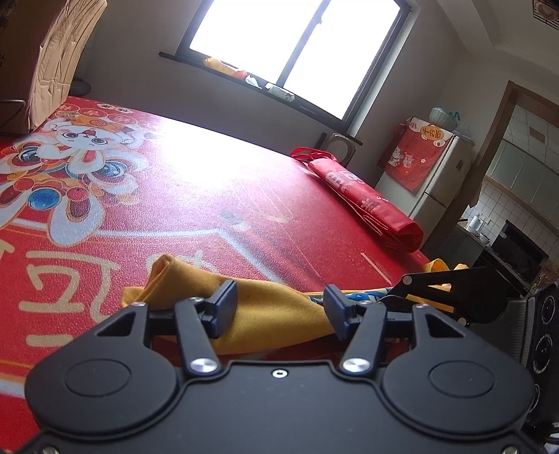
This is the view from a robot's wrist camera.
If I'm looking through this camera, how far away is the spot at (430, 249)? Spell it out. two hundred twelve centimetres
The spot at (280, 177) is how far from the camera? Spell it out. fifty-nine centimetres
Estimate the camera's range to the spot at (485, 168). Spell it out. one hundred eighty-three centimetres
